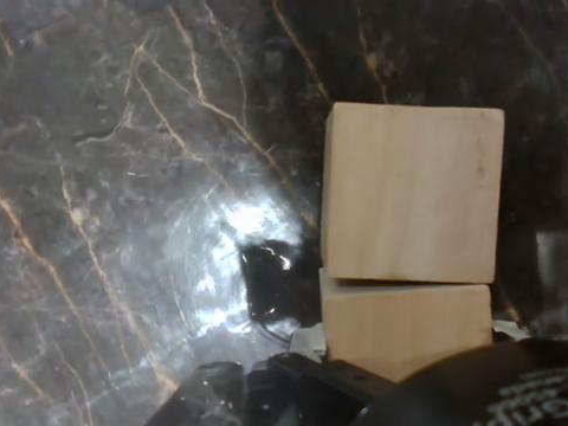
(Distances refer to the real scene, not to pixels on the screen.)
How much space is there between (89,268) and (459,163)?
165mm

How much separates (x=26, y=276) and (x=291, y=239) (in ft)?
0.39

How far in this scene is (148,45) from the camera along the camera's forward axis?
0.778 ft

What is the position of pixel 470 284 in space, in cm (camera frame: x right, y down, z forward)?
(6.2, 2.4, 17.6)

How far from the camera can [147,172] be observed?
0.790 ft

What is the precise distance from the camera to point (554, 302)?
24.1 centimetres

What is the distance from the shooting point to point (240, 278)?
243 mm

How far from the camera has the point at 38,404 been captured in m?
0.25

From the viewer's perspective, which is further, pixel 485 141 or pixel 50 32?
pixel 50 32

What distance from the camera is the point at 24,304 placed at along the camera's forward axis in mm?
245

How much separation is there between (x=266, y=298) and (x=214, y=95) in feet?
0.31

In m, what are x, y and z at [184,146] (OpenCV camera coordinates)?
(-0.044, -0.030, 0.240)

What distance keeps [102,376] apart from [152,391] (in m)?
0.02

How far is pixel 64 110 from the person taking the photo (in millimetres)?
239

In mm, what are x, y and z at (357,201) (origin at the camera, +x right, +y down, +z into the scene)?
(25, -4, 183)

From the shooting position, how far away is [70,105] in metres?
0.24

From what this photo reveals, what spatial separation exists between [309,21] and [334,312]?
0.437 ft

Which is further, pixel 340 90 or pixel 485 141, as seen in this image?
pixel 340 90

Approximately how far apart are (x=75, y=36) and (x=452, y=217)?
0.18m

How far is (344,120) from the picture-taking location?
0.596ft
